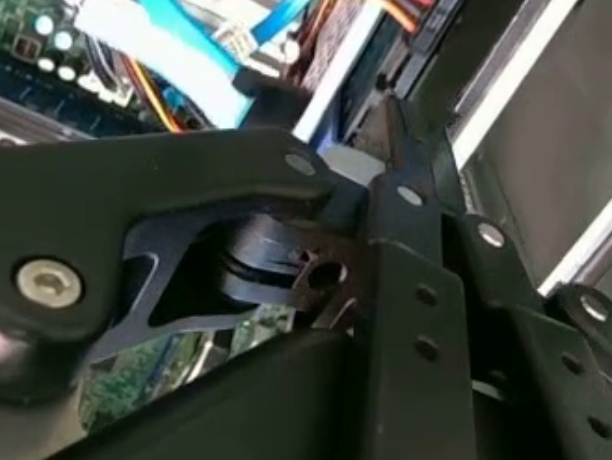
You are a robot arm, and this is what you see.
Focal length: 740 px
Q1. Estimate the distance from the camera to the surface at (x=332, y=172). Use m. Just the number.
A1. 0.121

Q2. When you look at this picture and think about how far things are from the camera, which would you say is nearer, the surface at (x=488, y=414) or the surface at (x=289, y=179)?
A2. surface at (x=488, y=414)

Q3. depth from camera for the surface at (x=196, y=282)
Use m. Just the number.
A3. 0.111

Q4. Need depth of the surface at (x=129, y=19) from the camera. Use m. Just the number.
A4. 0.132

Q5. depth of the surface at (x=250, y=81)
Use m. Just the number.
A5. 0.133

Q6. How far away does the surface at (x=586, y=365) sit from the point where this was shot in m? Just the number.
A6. 0.093

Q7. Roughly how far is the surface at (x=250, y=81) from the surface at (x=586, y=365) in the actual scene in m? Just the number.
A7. 0.076

